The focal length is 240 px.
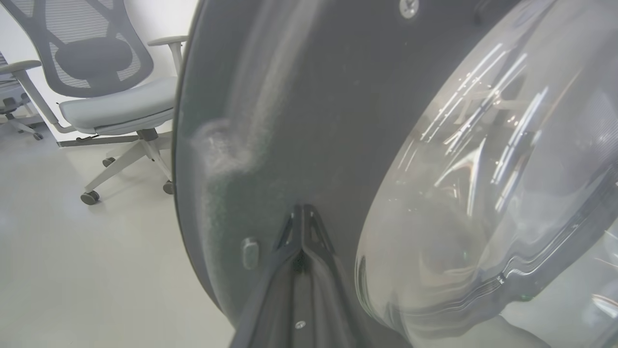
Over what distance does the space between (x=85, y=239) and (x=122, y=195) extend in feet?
0.871

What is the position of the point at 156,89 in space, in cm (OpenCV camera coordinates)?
(-63.8, -40.4, 96.8)

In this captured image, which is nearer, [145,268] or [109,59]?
[145,268]

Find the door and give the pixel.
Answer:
(271, 96)

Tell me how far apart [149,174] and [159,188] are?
6.90 inches

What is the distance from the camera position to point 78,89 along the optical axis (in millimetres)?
1115

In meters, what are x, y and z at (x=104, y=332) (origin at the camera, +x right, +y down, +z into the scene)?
(-0.549, 0.387, 0.607)

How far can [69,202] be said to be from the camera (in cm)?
108.1

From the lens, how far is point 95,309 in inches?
25.95

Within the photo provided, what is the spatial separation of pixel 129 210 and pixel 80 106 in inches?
17.00

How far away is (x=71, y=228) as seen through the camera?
933mm

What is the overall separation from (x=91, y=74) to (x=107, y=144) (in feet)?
1.811

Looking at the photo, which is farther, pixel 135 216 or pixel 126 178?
pixel 126 178

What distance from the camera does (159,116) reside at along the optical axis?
3.156 feet

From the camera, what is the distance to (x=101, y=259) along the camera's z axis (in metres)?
0.795

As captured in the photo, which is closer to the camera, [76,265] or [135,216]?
[76,265]

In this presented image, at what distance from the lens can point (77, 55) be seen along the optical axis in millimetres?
1077

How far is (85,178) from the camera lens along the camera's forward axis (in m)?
1.235
